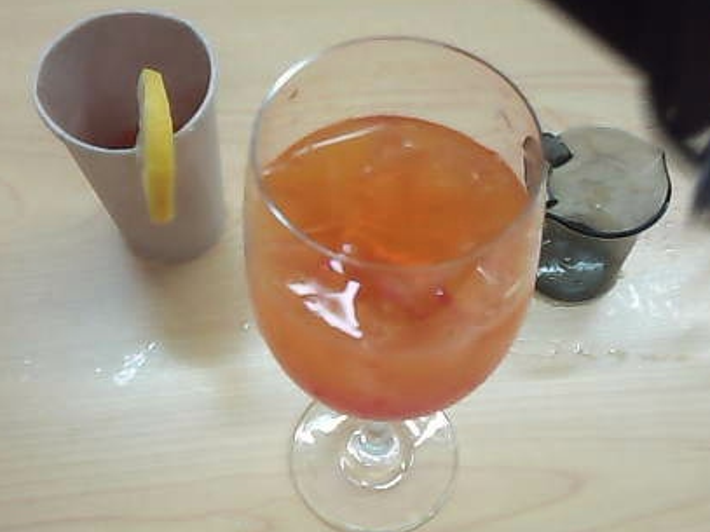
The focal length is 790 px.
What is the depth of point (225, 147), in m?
0.420
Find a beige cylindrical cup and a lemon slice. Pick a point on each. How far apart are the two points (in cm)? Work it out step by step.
Beige cylindrical cup: pixel (91, 67), depth: about 34.1 cm
Lemon slice: pixel (157, 133), depth: about 27.6 cm
Offset across the image: about 6.6 cm
Depth offset = 34.1 - 27.6 = 6.5 cm
Straight-line distance = sqrt(offset across the image^2 + depth offset^2) = sqrt(6.6^2 + 6.5^2) = 9.3 cm
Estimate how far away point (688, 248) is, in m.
0.397
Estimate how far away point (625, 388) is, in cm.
36.5
